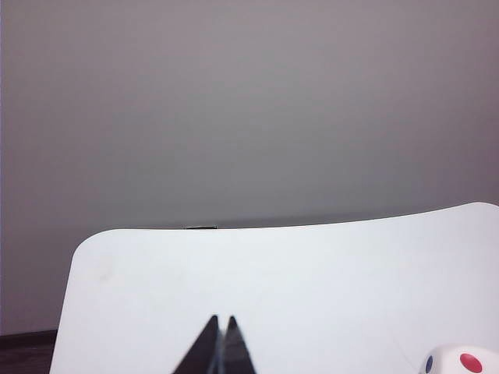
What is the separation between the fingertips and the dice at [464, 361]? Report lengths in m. Something like 0.269 m.
